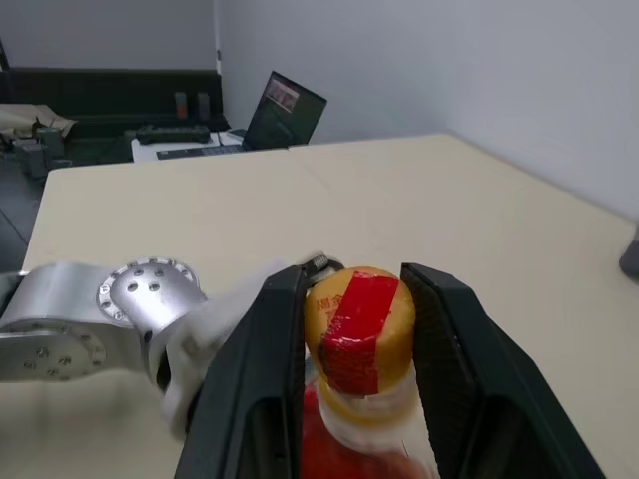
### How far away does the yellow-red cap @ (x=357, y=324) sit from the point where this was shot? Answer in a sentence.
The depth is 3.3 inches.

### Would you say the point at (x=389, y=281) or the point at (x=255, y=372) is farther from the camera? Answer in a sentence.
The point at (x=389, y=281) is farther.

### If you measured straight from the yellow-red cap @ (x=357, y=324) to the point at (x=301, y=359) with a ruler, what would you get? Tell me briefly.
0.6 inches

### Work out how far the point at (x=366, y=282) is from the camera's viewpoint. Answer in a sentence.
It's roughly 3.6 inches from the lens.

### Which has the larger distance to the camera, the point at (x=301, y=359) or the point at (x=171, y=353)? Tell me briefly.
the point at (x=171, y=353)

